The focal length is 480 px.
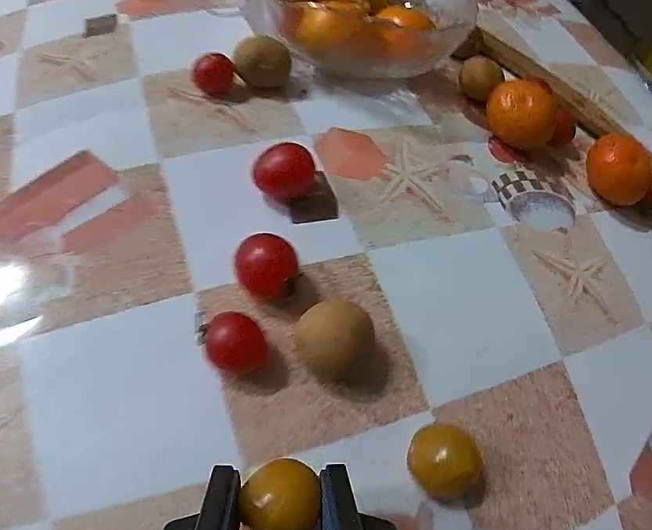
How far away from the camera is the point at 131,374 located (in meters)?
0.147

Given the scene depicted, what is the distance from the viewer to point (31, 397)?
13.6 cm

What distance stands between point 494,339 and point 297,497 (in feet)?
0.354

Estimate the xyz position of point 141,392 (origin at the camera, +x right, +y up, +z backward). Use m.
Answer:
(-0.060, -0.040, -0.144)

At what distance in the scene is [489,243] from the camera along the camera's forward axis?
0.665 ft

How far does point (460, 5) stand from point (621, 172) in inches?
4.89

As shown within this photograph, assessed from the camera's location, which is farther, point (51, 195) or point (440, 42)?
point (440, 42)

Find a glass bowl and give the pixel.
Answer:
[358, 2]

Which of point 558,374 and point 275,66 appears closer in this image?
point 558,374

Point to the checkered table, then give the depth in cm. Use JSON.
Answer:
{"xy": [88, 368], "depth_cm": 14.5}

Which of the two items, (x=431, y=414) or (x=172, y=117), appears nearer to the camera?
(x=431, y=414)

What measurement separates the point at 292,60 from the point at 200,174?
0.095 metres

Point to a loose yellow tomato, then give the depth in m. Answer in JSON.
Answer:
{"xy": [445, 462], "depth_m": 0.134}

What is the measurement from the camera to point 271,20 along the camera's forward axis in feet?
0.699

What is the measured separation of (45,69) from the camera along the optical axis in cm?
21.7

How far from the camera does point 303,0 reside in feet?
0.809

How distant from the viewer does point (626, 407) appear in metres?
0.176

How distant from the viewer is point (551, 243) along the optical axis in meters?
0.212

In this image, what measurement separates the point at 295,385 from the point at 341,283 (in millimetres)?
43

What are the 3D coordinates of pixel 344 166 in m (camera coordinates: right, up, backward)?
(0.008, 0.043, -0.208)
